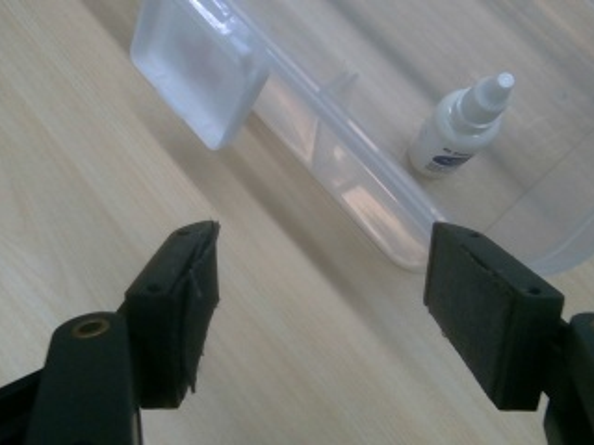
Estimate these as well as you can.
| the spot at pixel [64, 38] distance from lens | 9.9 in. |
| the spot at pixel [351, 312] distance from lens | 9.0 in. |
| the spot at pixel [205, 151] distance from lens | 9.5 in. |
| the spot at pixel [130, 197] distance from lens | 9.3 in. |
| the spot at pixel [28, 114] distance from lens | 9.6 in. |
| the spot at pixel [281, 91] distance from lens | 9.8 in. |
